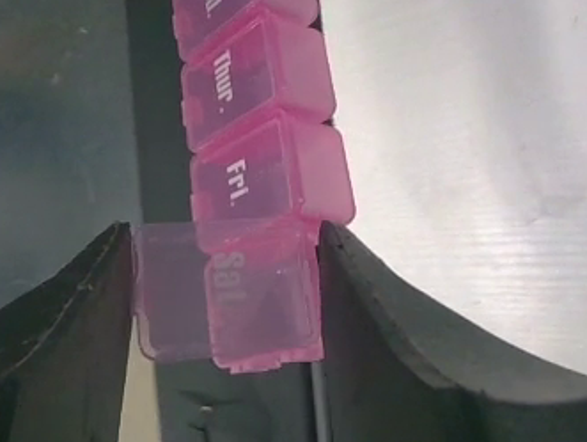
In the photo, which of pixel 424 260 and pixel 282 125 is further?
pixel 424 260

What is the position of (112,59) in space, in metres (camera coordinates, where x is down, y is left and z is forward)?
(-0.121, 0.136, 0.501)

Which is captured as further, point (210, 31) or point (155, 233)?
point (210, 31)

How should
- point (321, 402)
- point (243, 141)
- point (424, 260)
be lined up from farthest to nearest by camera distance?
point (321, 402) → point (424, 260) → point (243, 141)

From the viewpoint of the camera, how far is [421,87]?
359 millimetres

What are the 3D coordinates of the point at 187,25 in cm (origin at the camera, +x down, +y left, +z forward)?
(-5.5, 3.0, 18.9)

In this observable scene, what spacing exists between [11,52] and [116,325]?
53.9 cm

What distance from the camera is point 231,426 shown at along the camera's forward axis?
1.481ft

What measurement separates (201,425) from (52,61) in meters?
0.309

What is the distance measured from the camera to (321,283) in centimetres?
14.5

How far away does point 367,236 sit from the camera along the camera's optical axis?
0.385 meters

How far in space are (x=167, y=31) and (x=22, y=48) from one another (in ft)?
0.614

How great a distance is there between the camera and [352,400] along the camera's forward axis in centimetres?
11.4

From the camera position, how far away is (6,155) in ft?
1.963

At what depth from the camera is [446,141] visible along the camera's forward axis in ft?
1.161

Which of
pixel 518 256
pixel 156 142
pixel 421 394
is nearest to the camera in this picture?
pixel 421 394

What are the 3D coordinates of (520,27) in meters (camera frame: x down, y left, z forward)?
(-0.091, -0.106, 0.327)

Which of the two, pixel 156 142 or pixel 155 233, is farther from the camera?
pixel 156 142

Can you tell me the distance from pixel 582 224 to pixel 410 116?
0.324 ft

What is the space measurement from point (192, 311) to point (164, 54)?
0.363 meters

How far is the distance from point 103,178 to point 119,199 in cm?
2.5

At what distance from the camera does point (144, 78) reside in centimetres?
48.0

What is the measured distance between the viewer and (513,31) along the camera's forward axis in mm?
329
